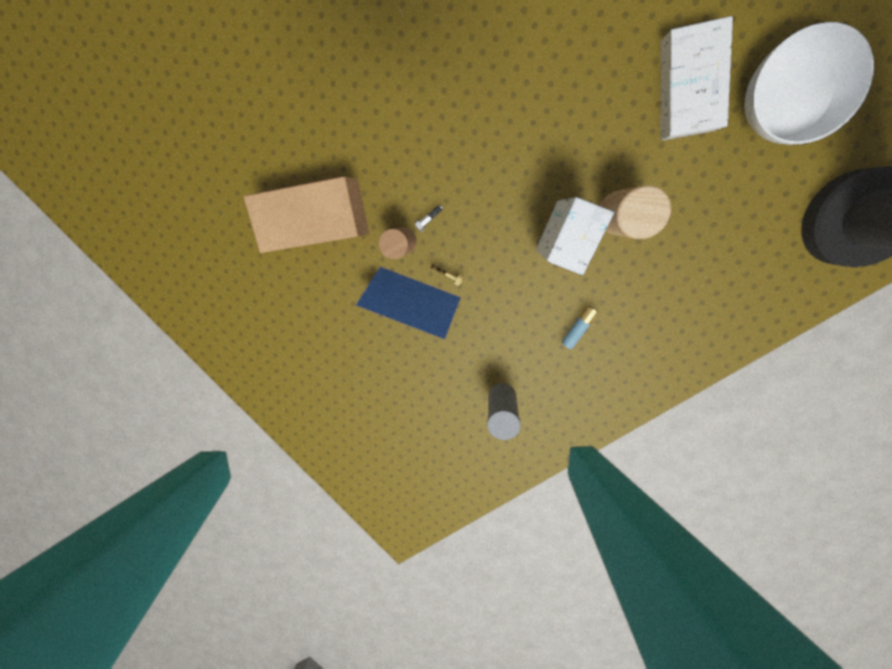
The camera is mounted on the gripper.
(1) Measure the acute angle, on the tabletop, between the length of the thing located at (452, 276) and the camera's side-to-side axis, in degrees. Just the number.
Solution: 27
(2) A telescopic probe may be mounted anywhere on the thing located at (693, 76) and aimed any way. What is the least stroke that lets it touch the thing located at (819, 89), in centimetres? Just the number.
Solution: 1.7
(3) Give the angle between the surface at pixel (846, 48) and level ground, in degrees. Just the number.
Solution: 75
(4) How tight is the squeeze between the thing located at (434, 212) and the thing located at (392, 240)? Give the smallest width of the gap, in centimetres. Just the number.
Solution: 0.8
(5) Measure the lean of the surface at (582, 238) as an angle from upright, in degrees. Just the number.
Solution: 90
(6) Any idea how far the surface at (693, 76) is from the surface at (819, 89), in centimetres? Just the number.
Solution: 11.8
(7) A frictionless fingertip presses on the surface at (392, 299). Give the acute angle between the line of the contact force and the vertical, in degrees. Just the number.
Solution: 59
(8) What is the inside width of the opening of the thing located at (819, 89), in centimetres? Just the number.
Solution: 8.5
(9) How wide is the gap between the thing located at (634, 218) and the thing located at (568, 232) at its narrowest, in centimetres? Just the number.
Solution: 1.1
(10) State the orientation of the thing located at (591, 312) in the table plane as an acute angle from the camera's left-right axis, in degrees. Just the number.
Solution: 60
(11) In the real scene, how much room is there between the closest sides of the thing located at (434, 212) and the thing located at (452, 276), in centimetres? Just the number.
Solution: 3.5
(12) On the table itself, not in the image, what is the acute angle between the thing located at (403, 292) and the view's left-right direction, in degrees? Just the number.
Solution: 20
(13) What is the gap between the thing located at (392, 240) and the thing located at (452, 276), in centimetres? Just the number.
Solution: 2.5
